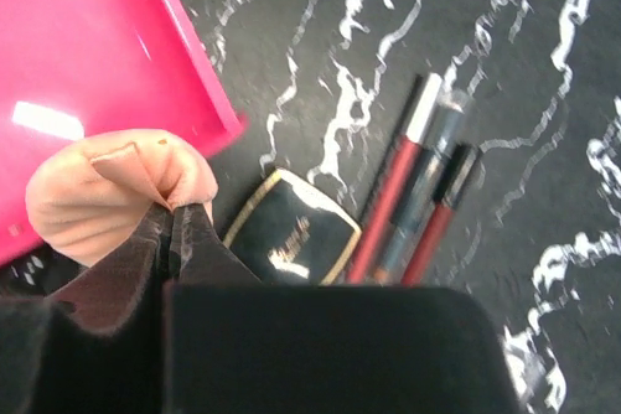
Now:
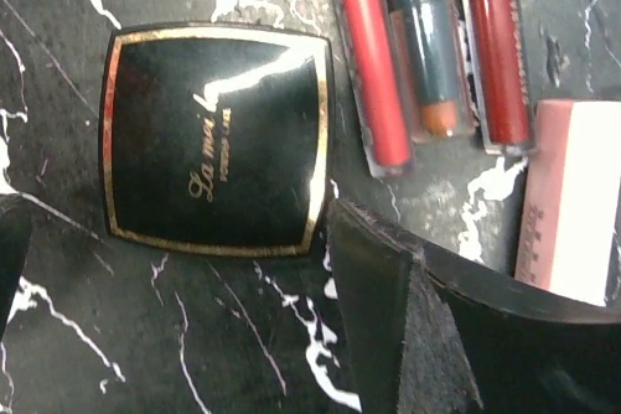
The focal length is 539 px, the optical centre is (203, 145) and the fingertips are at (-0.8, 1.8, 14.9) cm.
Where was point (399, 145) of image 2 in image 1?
[358, 275]
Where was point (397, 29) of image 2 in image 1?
[388, 231]
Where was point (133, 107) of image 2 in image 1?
[266, 205]
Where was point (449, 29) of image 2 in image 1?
[408, 244]
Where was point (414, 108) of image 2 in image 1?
[373, 265]
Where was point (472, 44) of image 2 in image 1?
[411, 256]
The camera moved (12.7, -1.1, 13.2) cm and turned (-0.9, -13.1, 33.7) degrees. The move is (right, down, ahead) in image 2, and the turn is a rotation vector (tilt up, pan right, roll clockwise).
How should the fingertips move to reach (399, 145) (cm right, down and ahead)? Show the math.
Match in image 1: (358, 275)
Lens distortion: small
Corrected for the turn = (358, 275) rotated by (0.9, 13.1, -33.7) degrees = (547, 123)
Parallax in x = 547 − 399 = 148 px
Pixels from centre = 547 − 203 = 344 px
Depth = (focal length × move right − pixels from centre × move ahead) / parallax = (539 × 12.7 − 344 × 13.2) / 148 = (6845.3 − 4540.8) / 148 = 2304.5 / 148 = 15.6 cm
Right of the camera = (x − centre x) × depth / focal length = (399 − 203) × 15.6 / 539 = 5.7 cm
Down from the camera = (y − centre y) × depth / focal length = (145 − 145) × 15.6 / 539 = 0.0 cm
Offset = (right, down, depth) − fingertips = (5.7, 0.0, 15.6) − (-0.8, 1.8, 14.9) = (6.5, -1.8, 0.7) cm
Is that point where the fingertips would close? no
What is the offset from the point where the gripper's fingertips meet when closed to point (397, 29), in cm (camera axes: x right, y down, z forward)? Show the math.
Match in image 1: (388, 231)
Lens distortion: small
Corrected for the turn = (388, 231) rotated by (0.9, 13.1, -33.7) degrees = (550, 63)
Parallax in x = 550 − 397 = 153 px
Pixels from centre = 550 − 203 = 347 px
Depth = (focal length × move right − pixels from centre × move ahead) / parallax = (539 × 12.7 − 347 × 13.2) / 153 = (6845.3 − 4580.4) / 153 = 2264.9 / 153 = 14.8 cm
Right of the camera = (x − centre x) × depth / focal length = (397 − 203) × 14.8 / 539 = 5.3 cm
Down from the camera = (y − centre y) × depth / focal length = (29 − 145) × 14.8 / 539 = -3.2 cm
Offset = (right, down, depth) − fingertips = (5.3, -3.2, 14.8) − (-0.8, 1.8, 14.9) = (6.1, -5.0, -0.1) cm
Is that point where the fingertips would close? no
